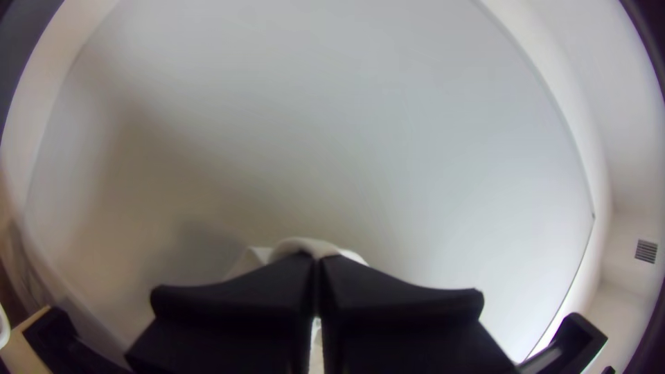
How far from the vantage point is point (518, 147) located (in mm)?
325
